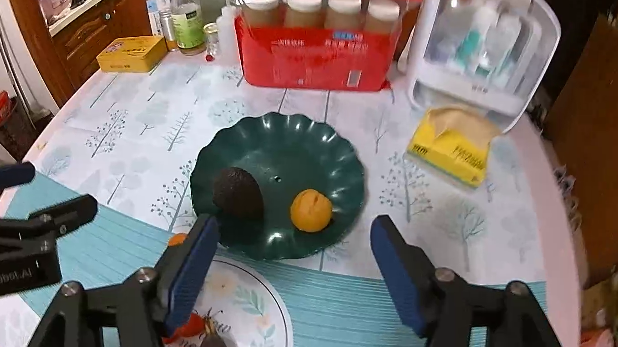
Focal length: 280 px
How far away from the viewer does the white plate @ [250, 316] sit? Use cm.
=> 27.7 centimetres.
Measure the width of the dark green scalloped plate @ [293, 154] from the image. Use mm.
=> 240 millimetres.
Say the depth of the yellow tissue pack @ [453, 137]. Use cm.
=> 37.5 centimetres.
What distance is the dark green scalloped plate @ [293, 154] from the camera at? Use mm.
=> 427 millimetres.
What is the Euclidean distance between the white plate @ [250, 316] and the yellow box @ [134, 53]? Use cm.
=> 60.9 centimetres.
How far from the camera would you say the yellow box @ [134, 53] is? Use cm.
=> 56.4 centimetres.
